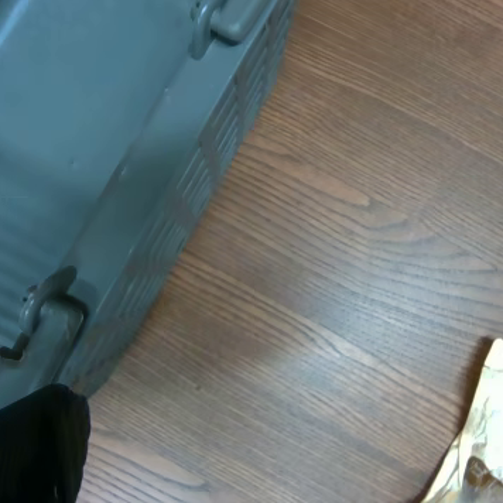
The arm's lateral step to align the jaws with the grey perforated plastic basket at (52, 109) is 22 centimeters to the left.
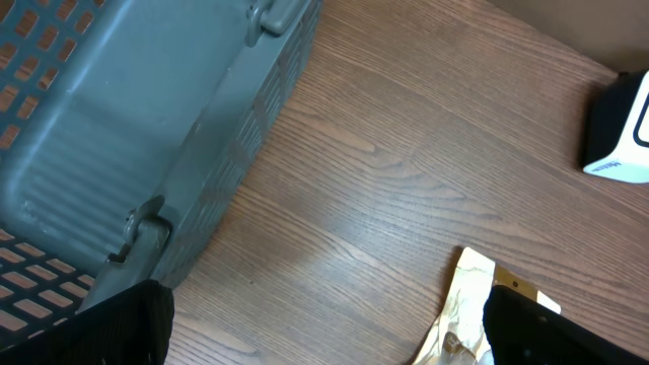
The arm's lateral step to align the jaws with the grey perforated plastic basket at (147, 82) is 22 centimeters to the left.
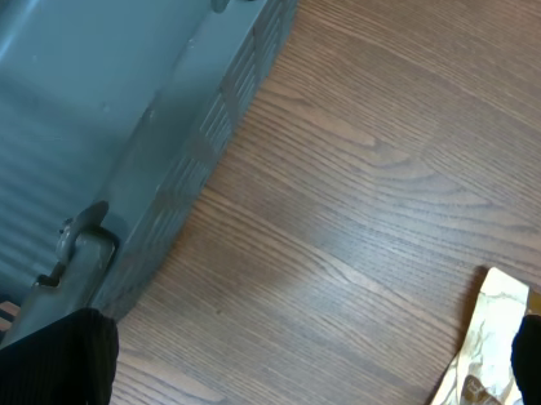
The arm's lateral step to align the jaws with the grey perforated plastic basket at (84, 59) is 22 centimeters to the left.
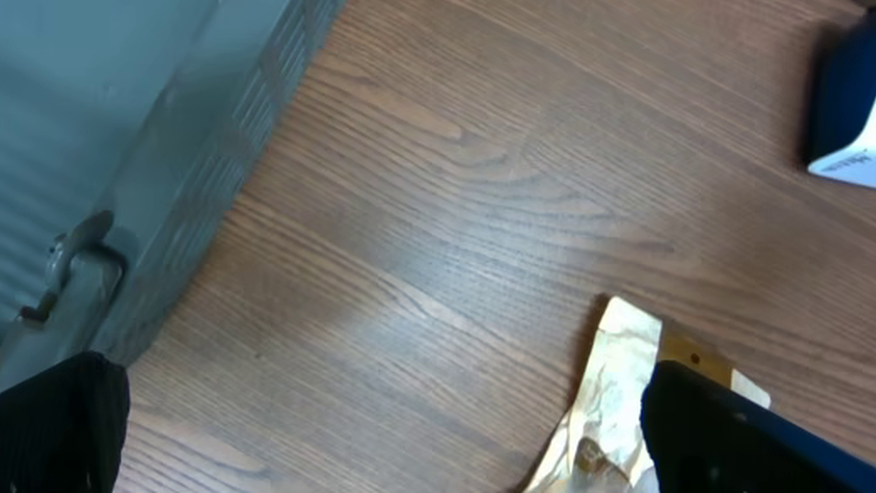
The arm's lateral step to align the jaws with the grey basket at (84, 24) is 22 centimeters to the left.
